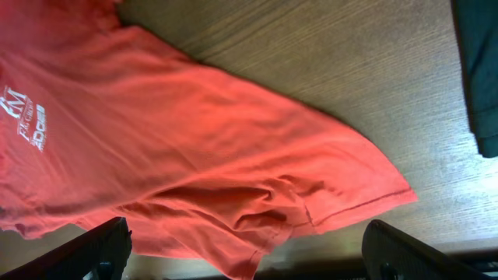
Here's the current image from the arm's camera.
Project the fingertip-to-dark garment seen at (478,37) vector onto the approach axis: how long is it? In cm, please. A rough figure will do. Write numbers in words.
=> fifteen centimetres
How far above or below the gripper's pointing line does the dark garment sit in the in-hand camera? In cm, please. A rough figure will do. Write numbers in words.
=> up: six centimetres
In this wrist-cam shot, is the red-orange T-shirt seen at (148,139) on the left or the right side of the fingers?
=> left
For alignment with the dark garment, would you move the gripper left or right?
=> right
